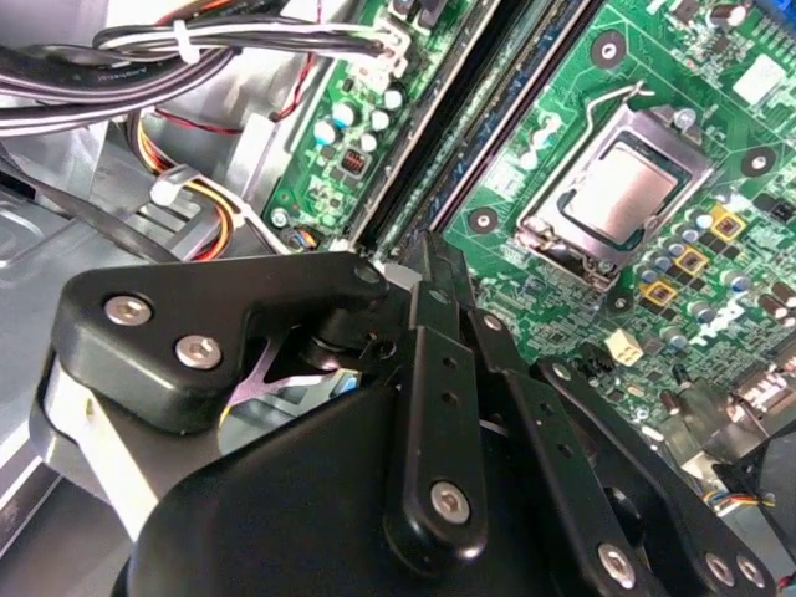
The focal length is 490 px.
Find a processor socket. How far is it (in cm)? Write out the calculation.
Location: (606, 202)
Edge pixels: (552, 261), (672, 128)
Span in pixels = sqrt((672 - 552)^2 + (261 - 128)^2) = 179 px
Actual span ≈ 6.7 cm
Depth = focal length * actual span / span in pixels = 490 * 6.7 / 179 = 18.3 cm
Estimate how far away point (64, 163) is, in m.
0.16
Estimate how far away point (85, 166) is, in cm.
15.8
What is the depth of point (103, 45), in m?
0.13
